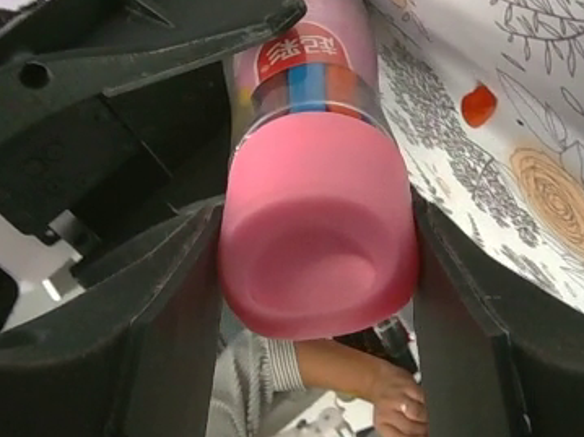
<question>I'm about to grab the pink cap seen at (318, 223). How wide is it? Report lengths in cm.</question>
<answer>3.8 centimetres</answer>
<question>How far is the pink cap seen at (318, 223) from where the picture was taken? Report lengths in cm.</question>
<answer>12.4 centimetres</answer>
